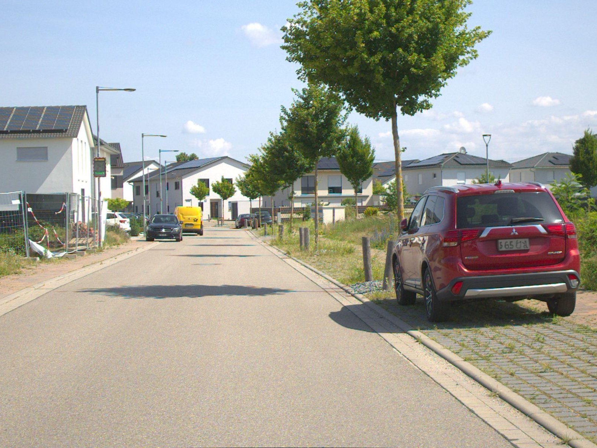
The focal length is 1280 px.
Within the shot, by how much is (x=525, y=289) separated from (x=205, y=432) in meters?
7.10

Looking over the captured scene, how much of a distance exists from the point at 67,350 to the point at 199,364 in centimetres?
189

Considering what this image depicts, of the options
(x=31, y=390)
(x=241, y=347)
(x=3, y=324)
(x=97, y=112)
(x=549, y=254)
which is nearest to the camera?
(x=31, y=390)

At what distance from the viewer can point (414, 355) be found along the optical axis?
12875 mm

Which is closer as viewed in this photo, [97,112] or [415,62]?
[415,62]

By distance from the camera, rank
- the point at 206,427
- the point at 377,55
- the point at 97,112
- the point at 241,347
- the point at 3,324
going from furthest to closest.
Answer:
the point at 97,112
the point at 377,55
the point at 3,324
the point at 241,347
the point at 206,427

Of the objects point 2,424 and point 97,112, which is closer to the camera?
point 2,424

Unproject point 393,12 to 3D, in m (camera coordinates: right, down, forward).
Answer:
(1.50, -3.31, 20.16)

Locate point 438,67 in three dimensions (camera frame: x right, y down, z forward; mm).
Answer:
(2293, -2558, 20986)

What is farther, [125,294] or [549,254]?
[125,294]

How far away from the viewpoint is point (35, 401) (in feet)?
32.4

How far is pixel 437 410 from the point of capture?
9483mm

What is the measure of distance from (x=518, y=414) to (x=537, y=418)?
33 cm

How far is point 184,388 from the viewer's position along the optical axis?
10.6 m

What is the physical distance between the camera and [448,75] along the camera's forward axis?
21.2 metres

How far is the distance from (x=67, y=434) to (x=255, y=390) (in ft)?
7.58

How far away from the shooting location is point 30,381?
35.8ft

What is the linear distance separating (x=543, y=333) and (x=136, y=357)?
15.3 ft

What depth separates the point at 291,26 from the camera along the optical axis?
21.5m

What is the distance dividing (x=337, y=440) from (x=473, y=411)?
162 cm

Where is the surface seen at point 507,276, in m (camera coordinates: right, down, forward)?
(2.41, 0.60, 14.76)

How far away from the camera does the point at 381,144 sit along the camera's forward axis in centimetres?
7159

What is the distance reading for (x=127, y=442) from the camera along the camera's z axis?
8191mm
